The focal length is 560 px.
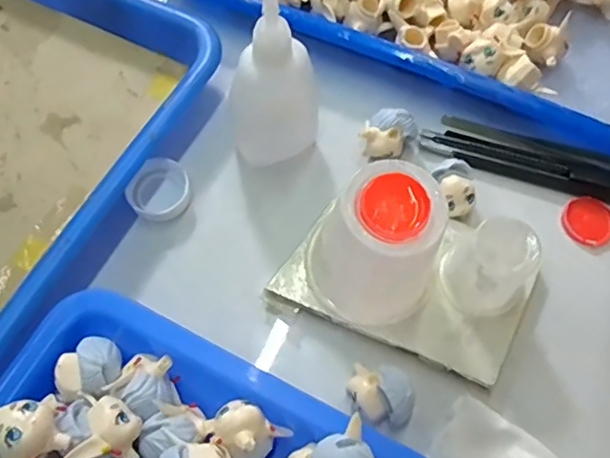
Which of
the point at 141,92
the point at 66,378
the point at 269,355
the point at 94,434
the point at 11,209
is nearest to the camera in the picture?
the point at 94,434

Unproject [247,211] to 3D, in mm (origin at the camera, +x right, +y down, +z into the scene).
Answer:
(-29, -9, 280)

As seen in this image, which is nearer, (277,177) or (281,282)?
(281,282)

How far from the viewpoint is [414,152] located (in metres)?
0.295

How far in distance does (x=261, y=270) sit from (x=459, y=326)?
0.095 metres

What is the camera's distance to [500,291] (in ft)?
0.837

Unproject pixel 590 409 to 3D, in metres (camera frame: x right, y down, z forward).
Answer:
(0.126, 0.080, 0.245)

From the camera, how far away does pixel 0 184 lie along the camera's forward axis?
0.901 ft

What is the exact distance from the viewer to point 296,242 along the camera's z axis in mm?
276

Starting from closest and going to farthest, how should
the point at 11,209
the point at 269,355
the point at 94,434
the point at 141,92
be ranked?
the point at 94,434 → the point at 269,355 → the point at 11,209 → the point at 141,92

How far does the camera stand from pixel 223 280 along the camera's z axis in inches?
10.40

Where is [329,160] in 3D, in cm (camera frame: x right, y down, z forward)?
(1.3, -3.6, 29.3)

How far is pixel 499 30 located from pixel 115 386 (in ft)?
0.835

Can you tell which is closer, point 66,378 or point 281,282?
point 66,378

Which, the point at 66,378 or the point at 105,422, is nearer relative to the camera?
the point at 105,422

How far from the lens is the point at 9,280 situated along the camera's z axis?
251 millimetres

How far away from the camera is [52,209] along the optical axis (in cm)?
27.1

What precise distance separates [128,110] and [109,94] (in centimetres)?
1.5

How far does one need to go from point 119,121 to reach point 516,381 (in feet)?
0.767

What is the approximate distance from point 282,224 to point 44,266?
110 mm

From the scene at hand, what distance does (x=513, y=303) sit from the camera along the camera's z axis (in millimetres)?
253

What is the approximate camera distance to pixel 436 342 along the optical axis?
244mm

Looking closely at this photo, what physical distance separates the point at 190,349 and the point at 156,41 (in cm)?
17.5
